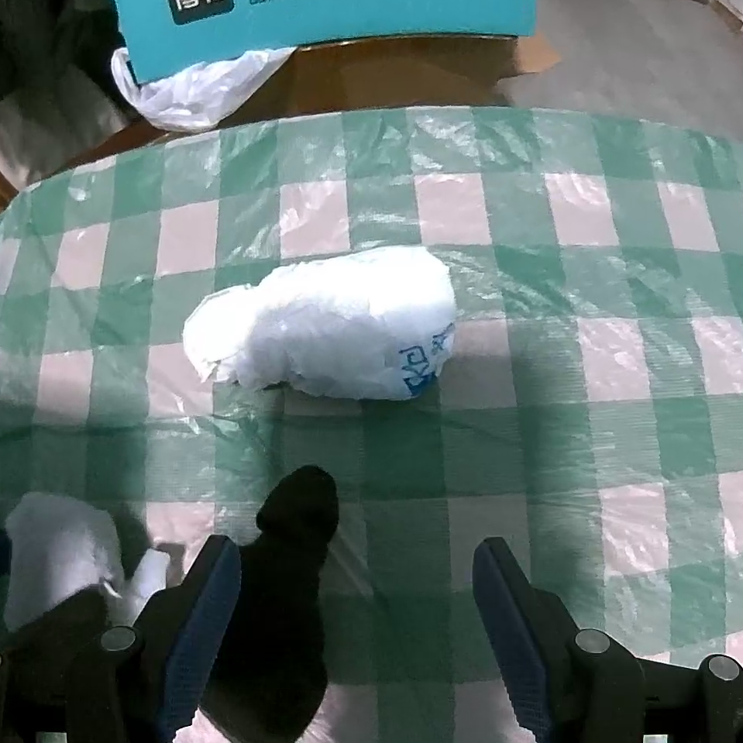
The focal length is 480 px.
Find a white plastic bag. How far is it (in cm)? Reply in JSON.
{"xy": [366, 323], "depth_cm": 14.8}
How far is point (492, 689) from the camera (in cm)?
15.1
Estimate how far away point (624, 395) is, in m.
0.17
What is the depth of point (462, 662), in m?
0.15
